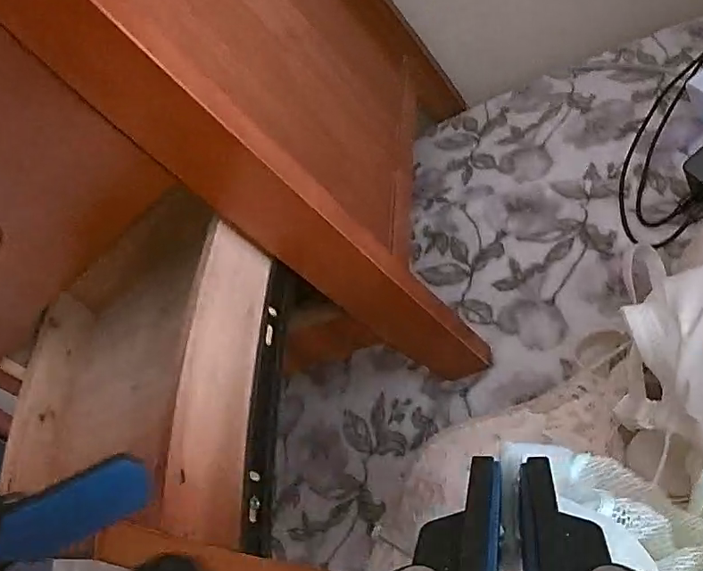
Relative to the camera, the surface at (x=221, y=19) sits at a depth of 31.3 centimeters.
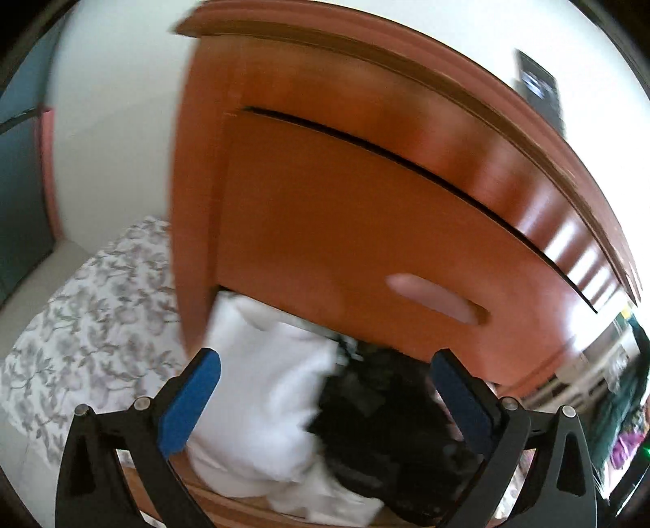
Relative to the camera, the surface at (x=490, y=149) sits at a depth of 10.6 centimeters.
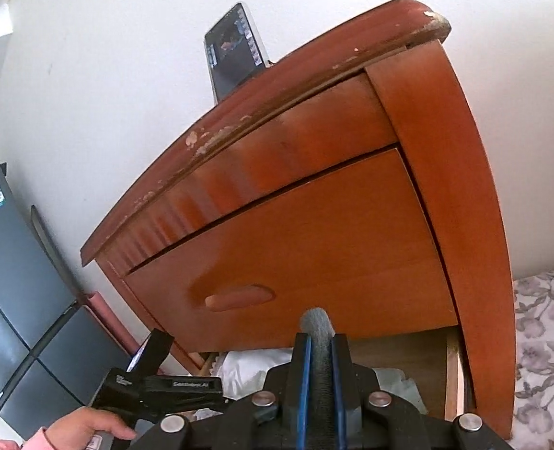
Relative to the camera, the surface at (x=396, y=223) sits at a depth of 17.7 centimeters.
